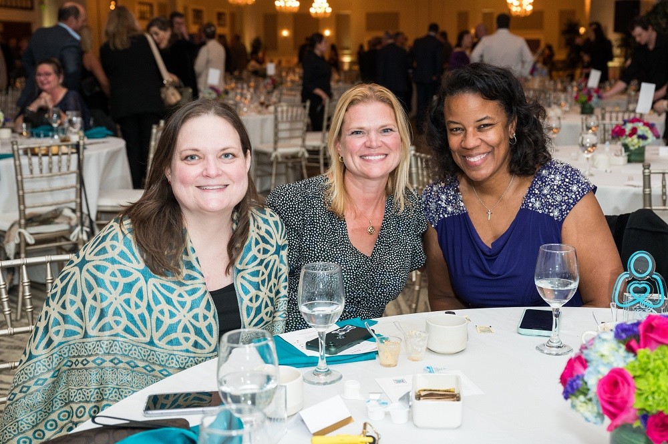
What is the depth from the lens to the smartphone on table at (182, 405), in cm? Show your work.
Opposite edges: (144, 406), (221, 401)
Real size across the line of sight ≈ 14.5 cm
Size in the image = √((221 − 144)² + (406 − 401)²) = 77 px
Focal length ≈ 700 px
Distance from the camera = focal length × real size ÷ size in the image = 700 × 14.5 ÷ 77 = 131.8 cm
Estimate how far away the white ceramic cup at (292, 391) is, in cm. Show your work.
Opposite edges: (287, 366), (291, 416)
Real size across the line of sight ≈ 9.5 cm
Size in the image = √((291 − 287)² + (416 − 366)²) = 50 px
Distance from the camera = focal length × real size ÷ size in the image = 700 × 9.5 ÷ 50 = 133.0 cm
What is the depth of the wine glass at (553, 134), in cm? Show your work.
Opposite edges: (554, 115), (552, 150)
Real size across the line of sight ≈ 25.3 cm
Size in the image = √((554 − 552)² + (150 − 115)²) = 35 px
Distance from the camera = focal length × real size ÷ size in the image = 700 × 25.3 ÷ 35 = 506.0 cm
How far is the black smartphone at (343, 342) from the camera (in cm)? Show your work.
Opposite edges: (314, 351), (367, 328)
Real size across the line of sight ≈ 13.5 cm
Size in the image = √((367 − 314)² + (351 − 328)²) = 58 px
Distance from the camera = focal length × real size ÷ size in the image = 700 × 13.5 ÷ 58 = 162.9 cm
